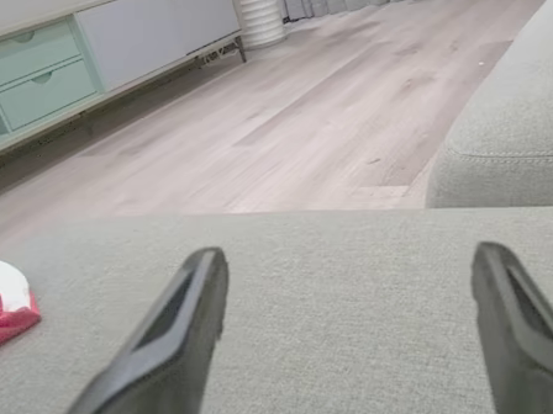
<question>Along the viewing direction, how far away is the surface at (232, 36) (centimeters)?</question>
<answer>Estimated at 319.5 centimeters.</answer>
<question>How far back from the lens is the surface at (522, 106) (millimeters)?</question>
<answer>605 millimeters from the camera.</answer>
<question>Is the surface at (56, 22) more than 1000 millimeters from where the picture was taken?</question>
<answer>yes</answer>
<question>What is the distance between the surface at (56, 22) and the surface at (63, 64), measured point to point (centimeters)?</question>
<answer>Approximately 15.3 centimeters.</answer>
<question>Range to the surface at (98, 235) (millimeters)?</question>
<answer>Roughly 575 millimeters from the viewpoint.</answer>
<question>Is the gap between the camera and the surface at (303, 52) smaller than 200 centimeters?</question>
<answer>no</answer>
